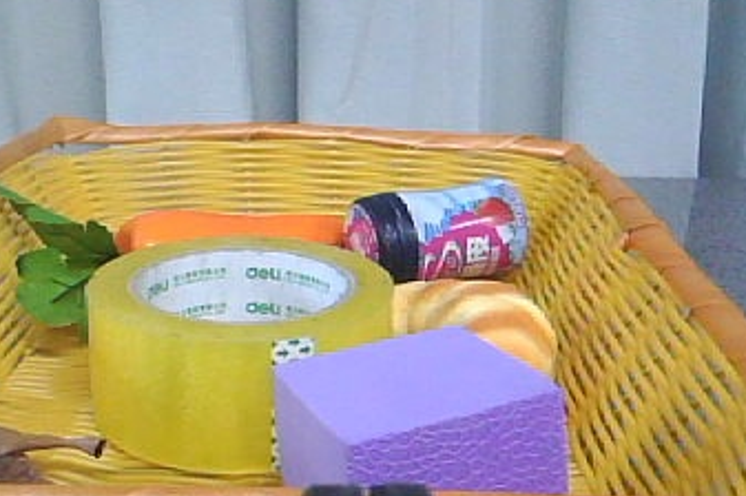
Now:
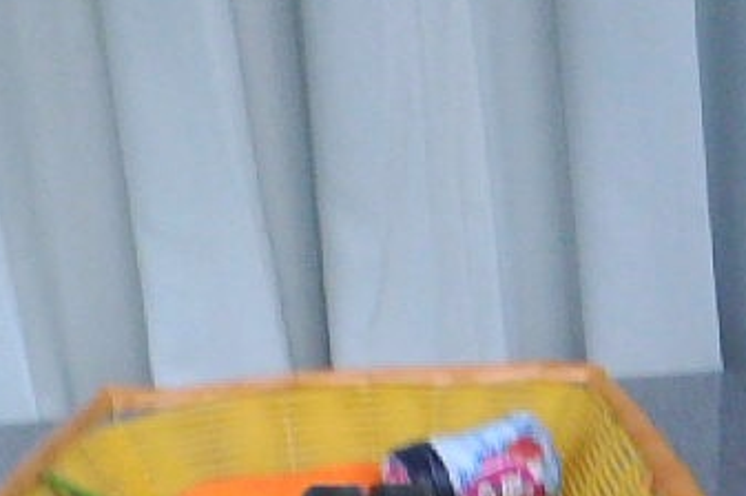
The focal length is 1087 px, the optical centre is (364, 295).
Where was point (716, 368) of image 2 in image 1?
[691, 175]
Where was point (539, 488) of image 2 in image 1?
[505, 248]
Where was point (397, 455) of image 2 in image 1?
[362, 204]
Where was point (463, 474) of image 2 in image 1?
[429, 228]
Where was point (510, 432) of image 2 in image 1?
[481, 193]
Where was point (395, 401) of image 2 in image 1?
[362, 156]
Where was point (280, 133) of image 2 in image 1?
out of view
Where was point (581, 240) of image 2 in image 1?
[571, 25]
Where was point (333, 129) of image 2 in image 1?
out of view
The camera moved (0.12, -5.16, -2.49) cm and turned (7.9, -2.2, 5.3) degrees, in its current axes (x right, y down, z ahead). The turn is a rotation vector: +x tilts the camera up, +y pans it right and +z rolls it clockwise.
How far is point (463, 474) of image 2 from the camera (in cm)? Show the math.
Same point in image 1: (429, 228)
Lens distortion: small
Without the rotation = (429, 228) rotated by (-7.9, 2.2, -5.3) degrees = (472, 370)
Shift in y = 370 - 474 = -104 px
Pixels from centre = 370 - 295 = 75 px
Depth = (focal length × move down - pixels from centre × move ahead) / shift = (1087 × (-5.16) - 75 × (-2.49)) / (-104) = (-5608.92 - (-186.75)) / (-104) = -5422.17 / (-104) = 52.1 cm
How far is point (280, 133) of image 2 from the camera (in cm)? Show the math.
Same point in image 1: out of view, so can't triangulate
Estimated depth ≈ 73.8 cm
